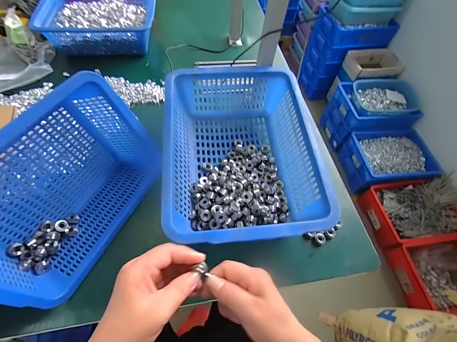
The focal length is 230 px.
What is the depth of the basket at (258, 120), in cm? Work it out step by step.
Endpoints: (160, 205), (339, 206)
True size: about 35.3 cm
Size in the image = sqrt((339 - 160)^2 + (206 - 205)^2) = 179 px
Distance = focal length * true size / size in the image = 230 * 35.3 / 179 = 45.4 cm
